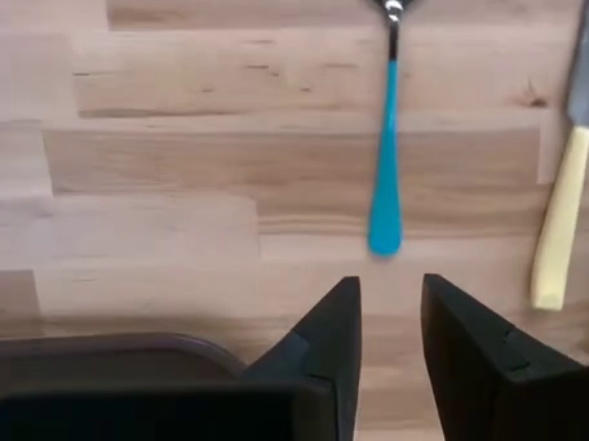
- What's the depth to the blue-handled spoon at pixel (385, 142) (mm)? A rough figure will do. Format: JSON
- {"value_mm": 241}
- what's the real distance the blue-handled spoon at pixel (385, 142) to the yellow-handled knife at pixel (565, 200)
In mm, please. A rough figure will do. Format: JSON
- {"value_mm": 113}
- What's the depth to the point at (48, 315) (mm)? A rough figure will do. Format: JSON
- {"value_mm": 284}
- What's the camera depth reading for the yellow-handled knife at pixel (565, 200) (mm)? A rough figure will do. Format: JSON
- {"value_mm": 230}
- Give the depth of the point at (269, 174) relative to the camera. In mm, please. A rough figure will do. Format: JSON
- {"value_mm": 254}
